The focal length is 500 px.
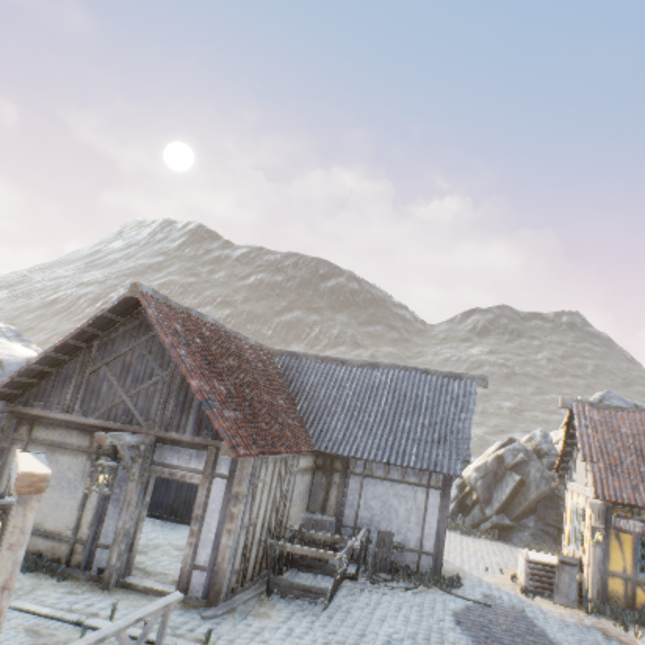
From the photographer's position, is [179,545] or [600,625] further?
[179,545]

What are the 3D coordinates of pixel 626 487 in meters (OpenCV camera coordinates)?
(8.74, 4.76, 13.36)

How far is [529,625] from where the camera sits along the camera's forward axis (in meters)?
11.3

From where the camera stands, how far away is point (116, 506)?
1122cm

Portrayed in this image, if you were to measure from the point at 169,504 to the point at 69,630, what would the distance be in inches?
328

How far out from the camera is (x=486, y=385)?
16.2 m

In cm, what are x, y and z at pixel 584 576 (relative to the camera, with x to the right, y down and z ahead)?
(766, 743, 1378)

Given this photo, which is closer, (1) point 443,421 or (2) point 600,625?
(2) point 600,625

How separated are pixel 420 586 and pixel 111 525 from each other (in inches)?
307

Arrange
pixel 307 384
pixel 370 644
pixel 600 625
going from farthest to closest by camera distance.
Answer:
pixel 307 384 > pixel 600 625 > pixel 370 644

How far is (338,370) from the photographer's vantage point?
17408 millimetres

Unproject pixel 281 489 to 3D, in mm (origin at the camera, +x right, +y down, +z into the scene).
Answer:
(-931, 4171, 12781)

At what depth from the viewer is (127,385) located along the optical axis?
1152 cm

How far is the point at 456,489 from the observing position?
82.0 feet

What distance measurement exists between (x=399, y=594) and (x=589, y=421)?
807cm

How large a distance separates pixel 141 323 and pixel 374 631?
8.11 meters

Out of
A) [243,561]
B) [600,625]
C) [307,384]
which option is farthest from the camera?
[307,384]

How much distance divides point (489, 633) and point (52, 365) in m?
11.1

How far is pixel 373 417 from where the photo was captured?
15.6 meters

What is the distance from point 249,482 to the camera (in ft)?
35.5

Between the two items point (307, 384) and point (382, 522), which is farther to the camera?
point (307, 384)

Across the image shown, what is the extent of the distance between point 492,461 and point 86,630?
1935 centimetres

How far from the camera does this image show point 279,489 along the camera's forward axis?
41.7 ft
